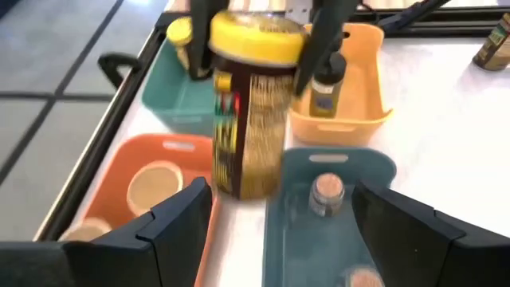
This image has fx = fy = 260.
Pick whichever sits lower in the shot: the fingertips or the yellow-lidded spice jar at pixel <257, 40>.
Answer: the fingertips
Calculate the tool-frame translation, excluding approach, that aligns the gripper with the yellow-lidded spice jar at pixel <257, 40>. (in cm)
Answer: left 1.0, up 6.0
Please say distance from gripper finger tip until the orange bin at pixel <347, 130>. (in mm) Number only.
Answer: 259
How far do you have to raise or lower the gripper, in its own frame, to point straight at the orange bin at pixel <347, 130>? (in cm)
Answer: down 4.2
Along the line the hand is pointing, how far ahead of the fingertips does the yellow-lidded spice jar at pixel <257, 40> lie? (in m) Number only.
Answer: 0.021
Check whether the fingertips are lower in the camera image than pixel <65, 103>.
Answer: yes
